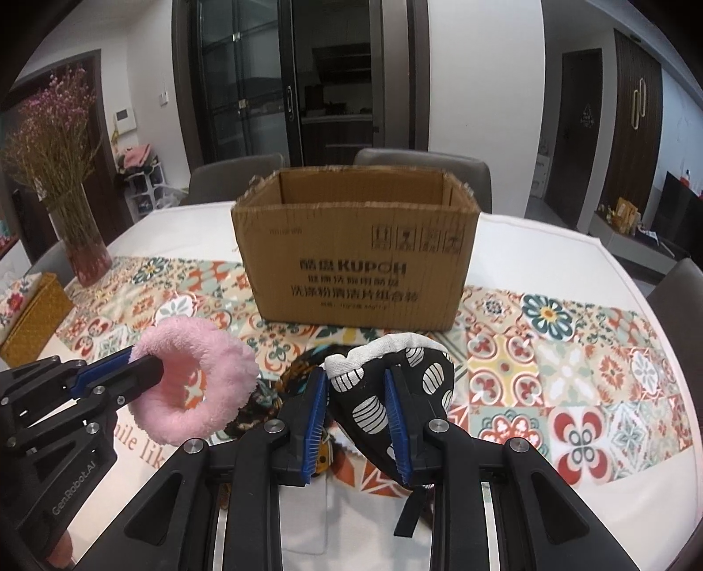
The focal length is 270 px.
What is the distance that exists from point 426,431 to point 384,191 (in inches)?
12.84

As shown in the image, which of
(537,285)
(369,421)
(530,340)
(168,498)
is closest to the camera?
(168,498)

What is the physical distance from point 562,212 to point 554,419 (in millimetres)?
3222

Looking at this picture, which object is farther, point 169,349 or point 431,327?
point 431,327

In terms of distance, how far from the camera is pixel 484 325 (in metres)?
0.310

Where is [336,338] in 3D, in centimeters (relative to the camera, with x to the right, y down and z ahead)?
(-1.8, 6.0, 30.9)

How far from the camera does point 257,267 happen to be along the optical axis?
0.897 feet

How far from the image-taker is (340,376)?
10.5cm

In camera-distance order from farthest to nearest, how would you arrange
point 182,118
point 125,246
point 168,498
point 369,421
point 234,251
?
point 182,118
point 125,246
point 234,251
point 369,421
point 168,498

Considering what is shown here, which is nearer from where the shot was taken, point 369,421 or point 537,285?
point 369,421

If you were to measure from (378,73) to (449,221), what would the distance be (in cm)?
154.3

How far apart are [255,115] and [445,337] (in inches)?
67.37

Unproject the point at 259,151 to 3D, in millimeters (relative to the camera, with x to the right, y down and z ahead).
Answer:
(-593, -878, 1545)

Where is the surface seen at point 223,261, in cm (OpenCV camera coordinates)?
(-23.5, -4.6, 46.0)

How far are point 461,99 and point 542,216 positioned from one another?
209.2 cm

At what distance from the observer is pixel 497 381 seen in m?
0.246

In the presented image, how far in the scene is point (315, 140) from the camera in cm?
314.4

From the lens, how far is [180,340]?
0.117m

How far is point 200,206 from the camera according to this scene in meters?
0.733

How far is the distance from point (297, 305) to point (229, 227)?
388 millimetres

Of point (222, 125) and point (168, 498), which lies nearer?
point (168, 498)

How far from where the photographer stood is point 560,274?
39.0 cm

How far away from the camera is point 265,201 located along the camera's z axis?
0.315 m
